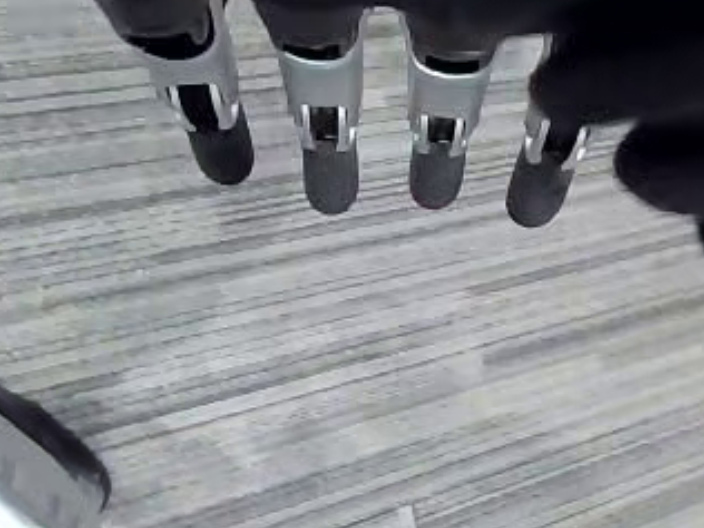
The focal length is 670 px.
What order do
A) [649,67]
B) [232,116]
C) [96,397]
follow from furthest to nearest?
[96,397]
[232,116]
[649,67]

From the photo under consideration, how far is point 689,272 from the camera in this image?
2.357 feet

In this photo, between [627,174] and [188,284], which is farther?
[188,284]

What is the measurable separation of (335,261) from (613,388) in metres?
0.330

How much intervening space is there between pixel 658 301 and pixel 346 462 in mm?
383

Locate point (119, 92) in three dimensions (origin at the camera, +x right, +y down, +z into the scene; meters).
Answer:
(-0.182, -0.135, 0.584)

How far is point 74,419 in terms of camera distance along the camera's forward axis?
21.91 inches

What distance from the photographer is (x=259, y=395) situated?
0.590m

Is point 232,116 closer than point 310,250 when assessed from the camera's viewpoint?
Yes

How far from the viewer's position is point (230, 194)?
23.56 inches

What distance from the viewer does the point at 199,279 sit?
0.586m

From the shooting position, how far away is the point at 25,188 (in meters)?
0.561

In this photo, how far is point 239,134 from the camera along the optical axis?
0.537 feet

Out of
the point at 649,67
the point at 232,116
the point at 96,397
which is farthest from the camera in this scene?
the point at 96,397

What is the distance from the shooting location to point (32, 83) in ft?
1.868

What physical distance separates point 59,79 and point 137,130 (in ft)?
0.213

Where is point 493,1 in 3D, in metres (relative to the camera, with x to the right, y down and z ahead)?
(0.015, -0.027, 0.071)

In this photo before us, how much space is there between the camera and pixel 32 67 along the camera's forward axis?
570 mm

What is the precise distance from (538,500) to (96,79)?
54.9 centimetres

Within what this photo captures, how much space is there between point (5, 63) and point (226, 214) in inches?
7.52

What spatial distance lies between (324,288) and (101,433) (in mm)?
211

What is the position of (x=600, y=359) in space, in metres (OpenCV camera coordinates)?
(0.263, 0.102, 0.679)
